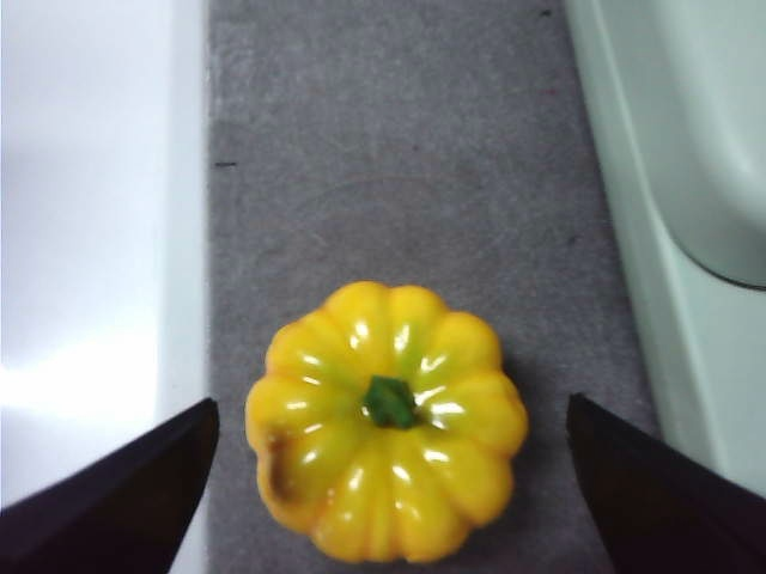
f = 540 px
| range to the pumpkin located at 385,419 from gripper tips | 0.3cm |
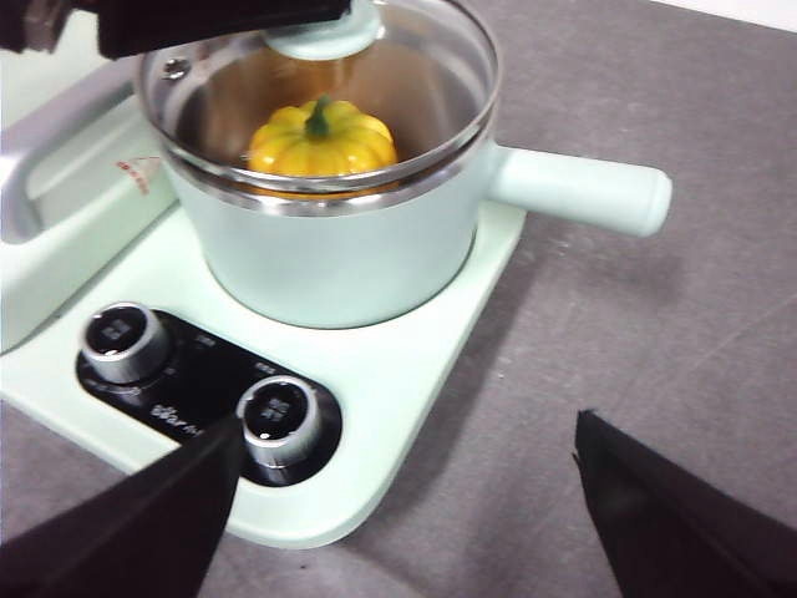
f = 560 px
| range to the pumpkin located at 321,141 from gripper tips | 20.4cm |
